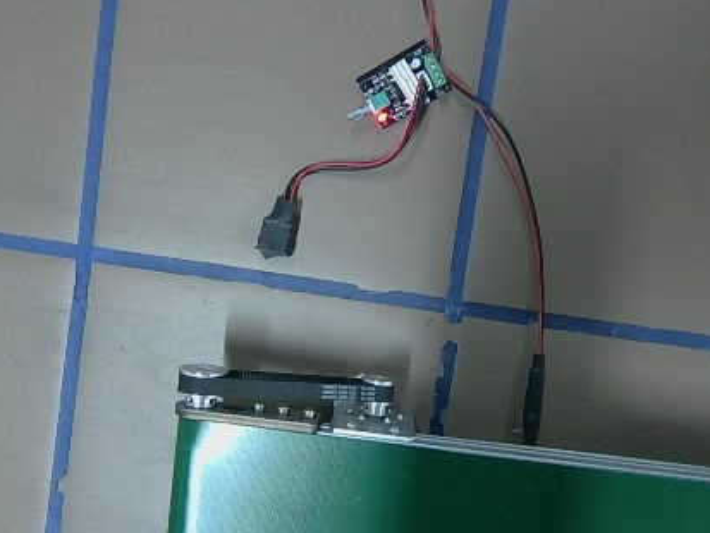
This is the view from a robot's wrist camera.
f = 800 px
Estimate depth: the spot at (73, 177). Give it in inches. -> 20.3 inches
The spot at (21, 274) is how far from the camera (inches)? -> 20.5 inches
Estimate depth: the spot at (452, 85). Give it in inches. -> 19.6 inches
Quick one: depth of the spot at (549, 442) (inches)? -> 20.0 inches
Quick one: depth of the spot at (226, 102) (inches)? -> 19.9 inches
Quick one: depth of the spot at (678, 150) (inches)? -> 19.5 inches
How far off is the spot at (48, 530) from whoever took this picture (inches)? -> 20.9 inches
